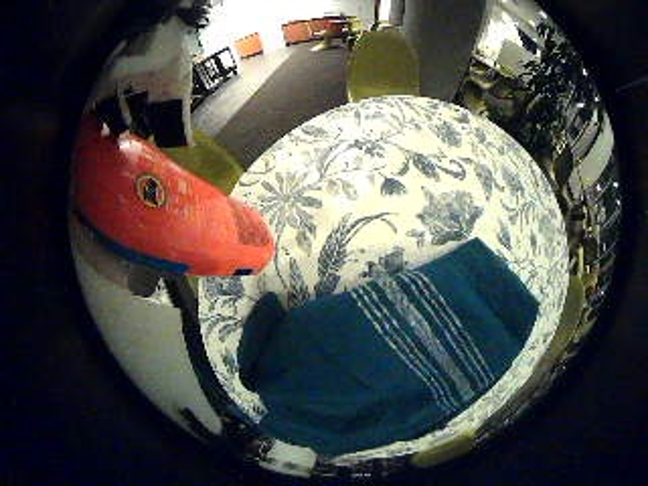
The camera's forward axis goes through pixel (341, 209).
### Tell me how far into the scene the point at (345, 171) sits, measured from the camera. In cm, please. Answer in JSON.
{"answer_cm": 22.2}

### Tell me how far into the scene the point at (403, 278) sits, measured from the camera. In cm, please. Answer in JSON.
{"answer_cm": 12.8}

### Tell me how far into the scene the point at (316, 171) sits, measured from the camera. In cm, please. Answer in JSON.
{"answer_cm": 22.4}

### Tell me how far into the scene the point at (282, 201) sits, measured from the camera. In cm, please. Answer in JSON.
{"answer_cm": 20.6}

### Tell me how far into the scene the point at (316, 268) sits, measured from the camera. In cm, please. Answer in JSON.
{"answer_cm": 17.1}

